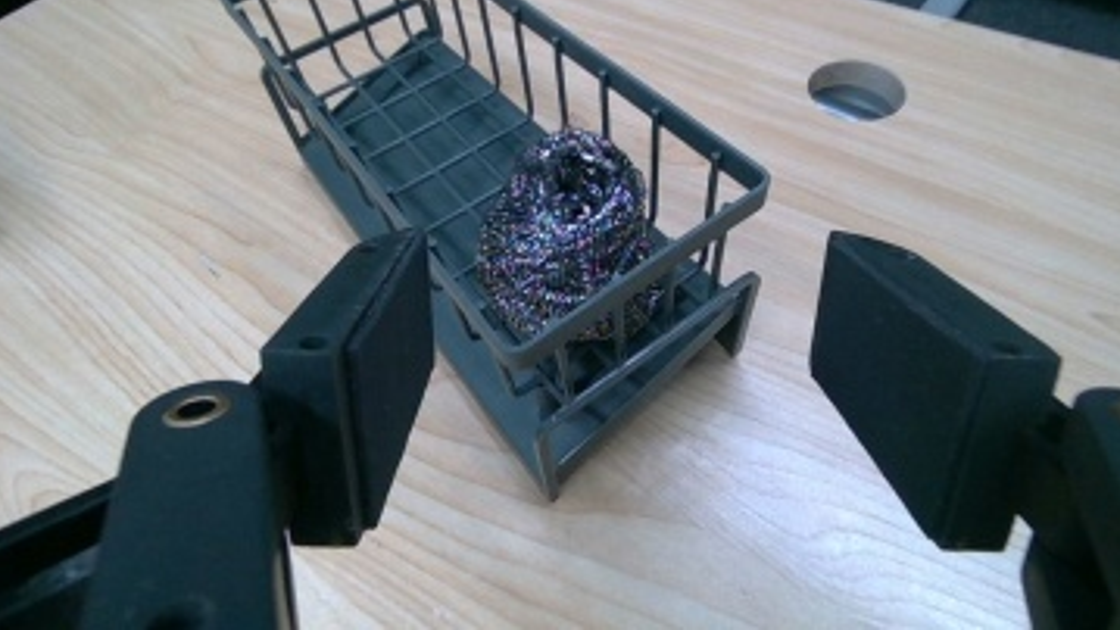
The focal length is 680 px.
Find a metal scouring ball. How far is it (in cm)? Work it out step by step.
Pixel: (575, 247)
Edge pixels: (479, 279), (635, 170)
Size in the image = √((635 - 479)² + (279 - 170)²) = 190 px
Actual size ≈ 5.8 cm
Distance from the camera = focal length × actual size / size in the image = 680 × 5.8 / 190 = 20.8 cm
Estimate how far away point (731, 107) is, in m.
0.359
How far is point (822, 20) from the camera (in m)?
0.399
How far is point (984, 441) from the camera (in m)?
0.071
